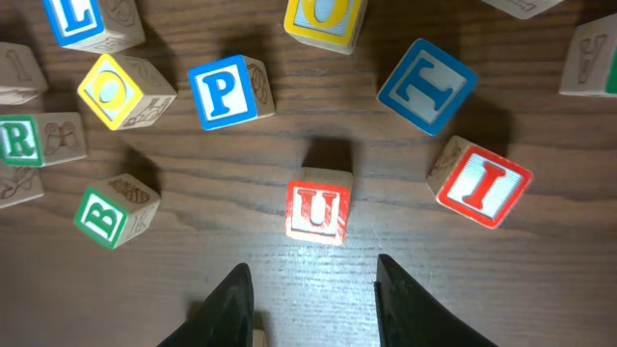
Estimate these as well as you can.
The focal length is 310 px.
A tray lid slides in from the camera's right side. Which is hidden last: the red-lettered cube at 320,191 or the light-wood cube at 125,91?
the light-wood cube
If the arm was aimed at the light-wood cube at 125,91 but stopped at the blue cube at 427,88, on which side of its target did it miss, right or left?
right
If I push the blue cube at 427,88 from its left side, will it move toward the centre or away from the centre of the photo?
away from the centre
